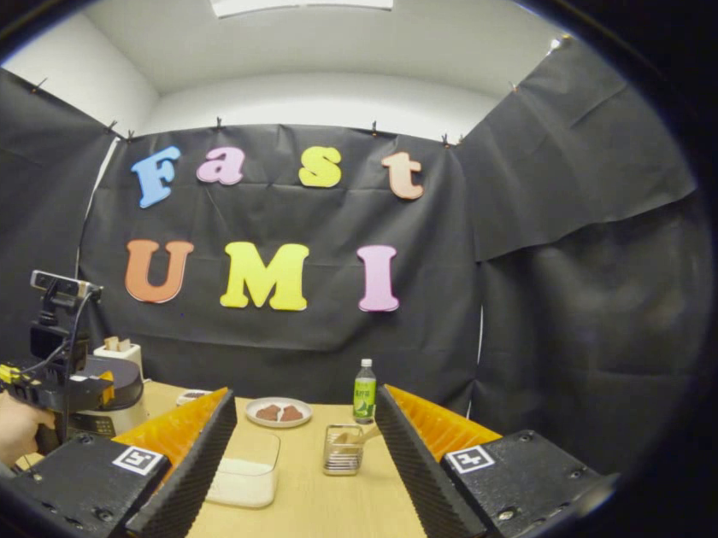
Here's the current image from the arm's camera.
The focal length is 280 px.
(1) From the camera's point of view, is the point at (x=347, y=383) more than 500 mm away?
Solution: yes
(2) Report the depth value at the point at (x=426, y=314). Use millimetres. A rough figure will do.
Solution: About 1072 mm from the camera.
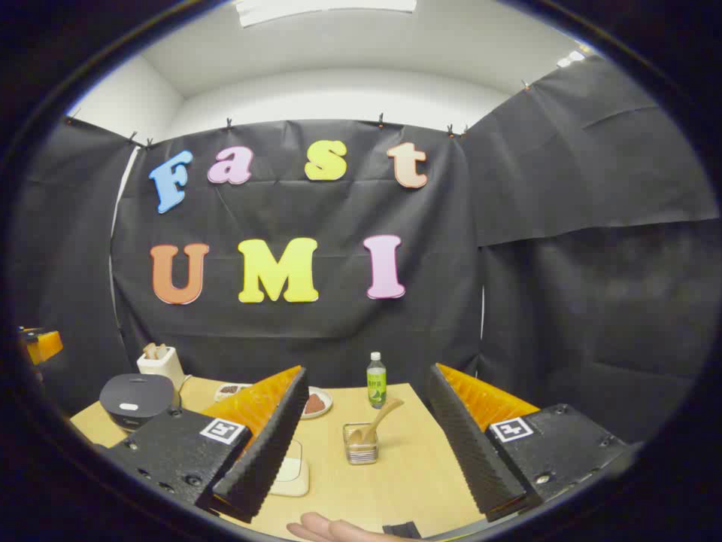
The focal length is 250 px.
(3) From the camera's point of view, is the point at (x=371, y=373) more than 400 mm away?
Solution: yes
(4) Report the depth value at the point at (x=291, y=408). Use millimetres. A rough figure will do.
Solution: About 101 mm from the camera.
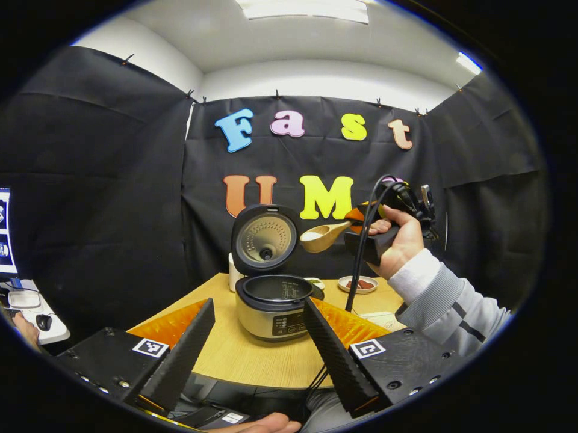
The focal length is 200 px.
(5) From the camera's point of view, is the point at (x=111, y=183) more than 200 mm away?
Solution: yes
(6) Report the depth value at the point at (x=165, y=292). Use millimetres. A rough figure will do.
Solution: About 817 mm from the camera.
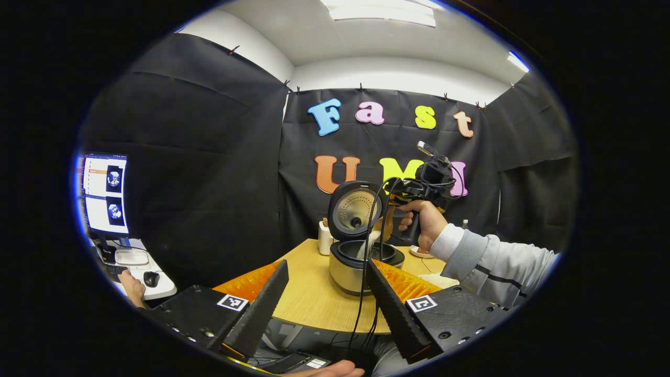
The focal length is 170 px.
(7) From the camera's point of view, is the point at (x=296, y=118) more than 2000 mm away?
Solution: no
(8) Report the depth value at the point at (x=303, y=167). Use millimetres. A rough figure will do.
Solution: About 1126 mm from the camera.
